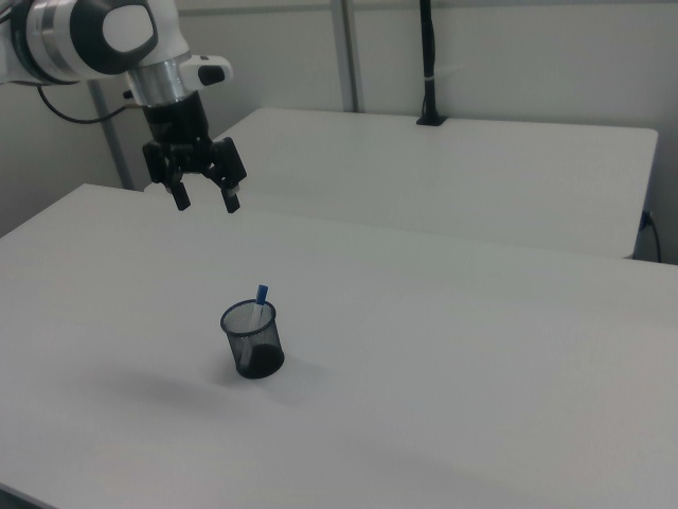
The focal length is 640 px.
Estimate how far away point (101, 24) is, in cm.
67.9
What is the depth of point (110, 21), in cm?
68.7
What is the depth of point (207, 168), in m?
0.86
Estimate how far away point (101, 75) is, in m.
0.71
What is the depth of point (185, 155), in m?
0.85
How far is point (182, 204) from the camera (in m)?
0.93
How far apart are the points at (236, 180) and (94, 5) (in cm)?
26.9
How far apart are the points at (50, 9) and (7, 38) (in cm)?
7.1
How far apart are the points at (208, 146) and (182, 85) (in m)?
0.09
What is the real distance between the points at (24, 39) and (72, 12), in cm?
7.8
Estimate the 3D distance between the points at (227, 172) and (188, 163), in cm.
6.5
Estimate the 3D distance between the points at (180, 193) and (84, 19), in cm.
30.3
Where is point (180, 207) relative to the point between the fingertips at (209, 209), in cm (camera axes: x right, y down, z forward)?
-4.4, -0.4, 1.1
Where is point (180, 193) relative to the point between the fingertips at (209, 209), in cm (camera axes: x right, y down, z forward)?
-4.3, -2.4, 0.9
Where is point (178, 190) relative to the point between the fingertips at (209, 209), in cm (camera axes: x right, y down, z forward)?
-4.5, -2.8, 0.5
